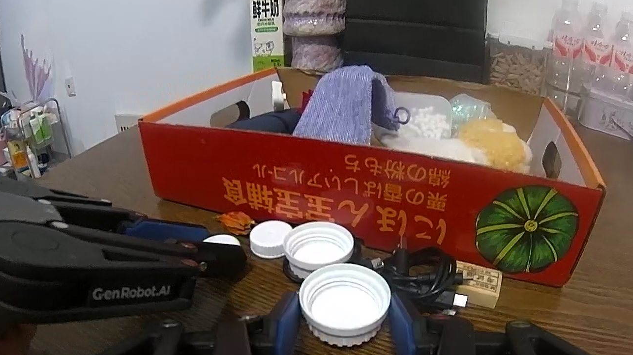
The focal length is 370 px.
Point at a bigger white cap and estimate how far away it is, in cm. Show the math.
Position in the image: (345, 301)
Edges: (331, 344), (354, 264)
Size in the image = sqrt((354 - 331)**2 + (344 - 264)**2) = 83 px
Real size ~ 3.6 cm
Depth = focal length * real size / size in the image = 370 * 3.6 / 83 = 16.0 cm
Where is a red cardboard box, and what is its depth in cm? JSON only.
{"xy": [325, 203], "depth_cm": 22.1}
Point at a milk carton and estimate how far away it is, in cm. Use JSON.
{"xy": [268, 26], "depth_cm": 67.5}
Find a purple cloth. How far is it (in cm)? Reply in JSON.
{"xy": [345, 110], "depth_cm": 25.2}
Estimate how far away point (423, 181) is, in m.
0.190
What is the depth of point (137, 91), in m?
1.052
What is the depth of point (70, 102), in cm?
126.1
